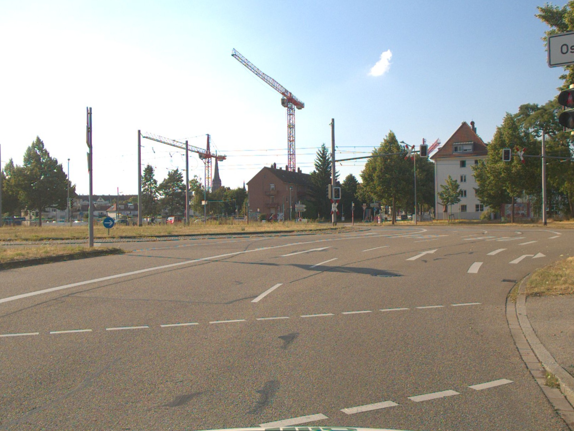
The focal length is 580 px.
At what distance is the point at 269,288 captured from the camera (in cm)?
1164

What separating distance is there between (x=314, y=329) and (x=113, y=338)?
255 cm

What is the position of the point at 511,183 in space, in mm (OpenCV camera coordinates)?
(23551, -3226, 61043)

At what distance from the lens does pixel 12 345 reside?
6588mm

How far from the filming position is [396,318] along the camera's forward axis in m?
8.56

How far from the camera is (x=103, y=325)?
7807 millimetres

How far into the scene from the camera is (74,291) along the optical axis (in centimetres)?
1128

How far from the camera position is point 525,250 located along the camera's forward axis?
2109 centimetres

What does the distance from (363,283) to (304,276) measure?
68.3 inches

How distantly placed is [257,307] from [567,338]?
456 cm

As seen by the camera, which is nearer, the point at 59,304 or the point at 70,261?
the point at 59,304

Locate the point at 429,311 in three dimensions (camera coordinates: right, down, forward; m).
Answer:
(2.25, 1.44, 9.17)

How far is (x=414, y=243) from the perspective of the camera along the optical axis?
83.3 ft

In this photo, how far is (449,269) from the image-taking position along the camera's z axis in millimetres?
15314

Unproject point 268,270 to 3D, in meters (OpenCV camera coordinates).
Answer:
(-0.49, 1.39, 15.42)

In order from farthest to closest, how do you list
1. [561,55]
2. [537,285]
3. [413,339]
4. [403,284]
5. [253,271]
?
[253,271] → [403,284] → [537,285] → [561,55] → [413,339]

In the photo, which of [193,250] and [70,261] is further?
[193,250]

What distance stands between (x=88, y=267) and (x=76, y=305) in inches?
277

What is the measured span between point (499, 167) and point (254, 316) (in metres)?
57.0

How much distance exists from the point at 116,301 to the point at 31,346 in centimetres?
332

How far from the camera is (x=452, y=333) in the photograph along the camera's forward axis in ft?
24.6

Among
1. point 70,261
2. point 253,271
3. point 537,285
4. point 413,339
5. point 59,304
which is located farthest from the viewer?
point 70,261

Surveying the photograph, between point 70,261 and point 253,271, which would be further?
point 70,261
